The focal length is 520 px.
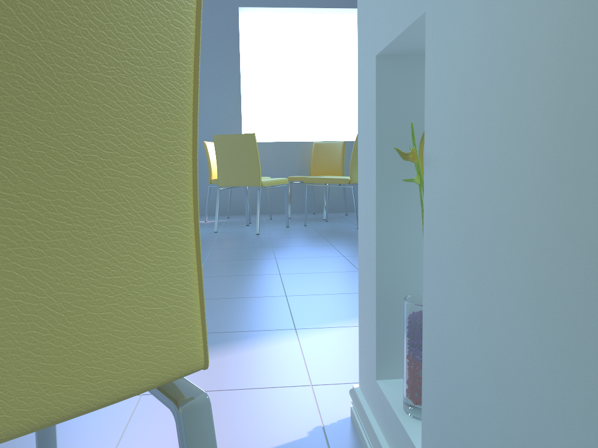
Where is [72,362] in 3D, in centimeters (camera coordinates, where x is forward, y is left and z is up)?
(26, 12, -7)

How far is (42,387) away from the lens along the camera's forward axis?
25cm

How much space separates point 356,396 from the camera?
3.00 feet

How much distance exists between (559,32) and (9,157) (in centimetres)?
31

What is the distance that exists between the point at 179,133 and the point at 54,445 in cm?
54

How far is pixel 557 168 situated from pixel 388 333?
53cm

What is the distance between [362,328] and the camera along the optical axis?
898 millimetres

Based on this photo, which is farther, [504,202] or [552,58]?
[504,202]

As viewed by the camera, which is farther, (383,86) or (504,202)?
(383,86)

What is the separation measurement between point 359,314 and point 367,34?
47 cm

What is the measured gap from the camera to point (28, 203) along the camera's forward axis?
9.7 inches

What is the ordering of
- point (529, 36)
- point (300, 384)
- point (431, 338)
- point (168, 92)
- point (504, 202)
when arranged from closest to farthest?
point (168, 92) → point (529, 36) → point (504, 202) → point (431, 338) → point (300, 384)

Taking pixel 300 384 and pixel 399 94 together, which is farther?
pixel 300 384

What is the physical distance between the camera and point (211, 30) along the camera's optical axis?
4.90 meters

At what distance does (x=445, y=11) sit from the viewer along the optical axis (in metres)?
0.49

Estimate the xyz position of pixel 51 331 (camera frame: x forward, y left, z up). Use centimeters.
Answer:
(26, 12, -5)

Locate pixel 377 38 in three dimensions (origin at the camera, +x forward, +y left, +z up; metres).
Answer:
(0.74, -0.11, 0.27)

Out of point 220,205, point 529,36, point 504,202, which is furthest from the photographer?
point 220,205

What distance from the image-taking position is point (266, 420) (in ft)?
3.12

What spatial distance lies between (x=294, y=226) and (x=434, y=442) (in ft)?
11.6

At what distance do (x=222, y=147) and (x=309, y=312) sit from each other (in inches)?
88.4

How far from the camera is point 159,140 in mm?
296

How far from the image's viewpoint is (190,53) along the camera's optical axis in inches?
11.9
